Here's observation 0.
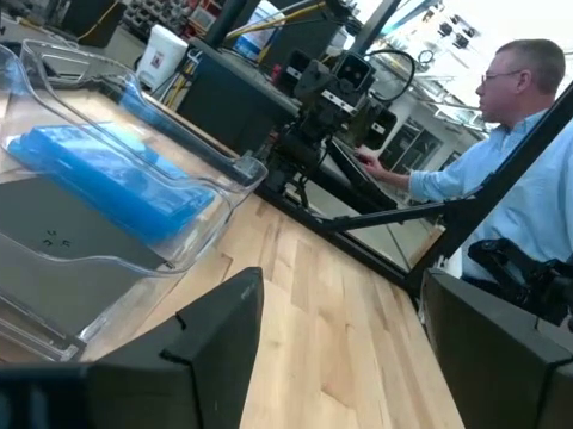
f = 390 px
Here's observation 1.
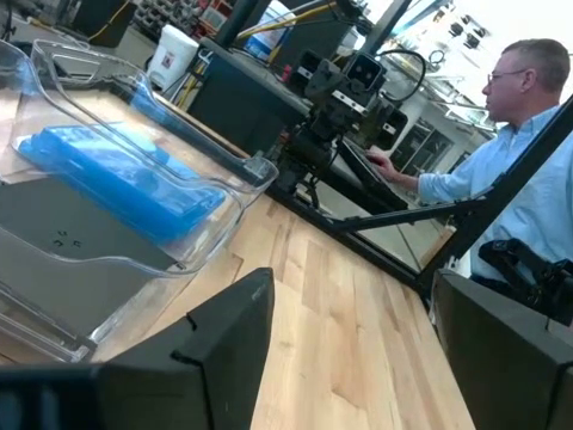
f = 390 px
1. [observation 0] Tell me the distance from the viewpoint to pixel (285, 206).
Approximately 53.5 cm
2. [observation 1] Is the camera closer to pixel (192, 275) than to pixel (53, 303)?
Nope
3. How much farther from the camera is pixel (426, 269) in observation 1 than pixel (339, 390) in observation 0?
31.0 cm
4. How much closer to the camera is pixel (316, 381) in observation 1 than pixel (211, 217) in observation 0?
10.5 cm
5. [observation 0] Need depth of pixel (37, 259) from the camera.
Approximately 25.1 cm
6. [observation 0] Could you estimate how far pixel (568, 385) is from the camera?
Approximately 5.2 cm
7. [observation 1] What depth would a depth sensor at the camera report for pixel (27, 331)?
Approximately 21.2 cm
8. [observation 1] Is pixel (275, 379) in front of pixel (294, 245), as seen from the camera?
Yep
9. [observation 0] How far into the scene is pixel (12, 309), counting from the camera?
Approximately 21.9 cm
